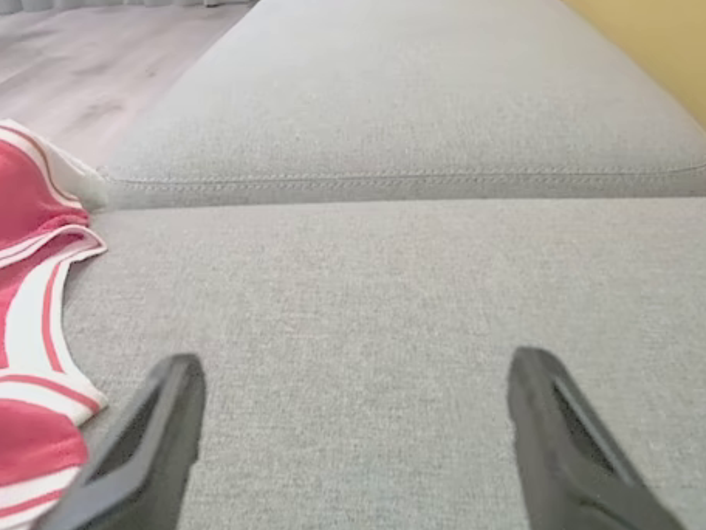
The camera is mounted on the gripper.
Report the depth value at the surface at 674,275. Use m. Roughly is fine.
0.35 m.
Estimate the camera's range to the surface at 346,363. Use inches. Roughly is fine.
11 in.
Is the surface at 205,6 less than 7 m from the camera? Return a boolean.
True
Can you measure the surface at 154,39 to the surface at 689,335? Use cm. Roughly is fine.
292 cm.
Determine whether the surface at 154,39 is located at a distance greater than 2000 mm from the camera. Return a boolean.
True
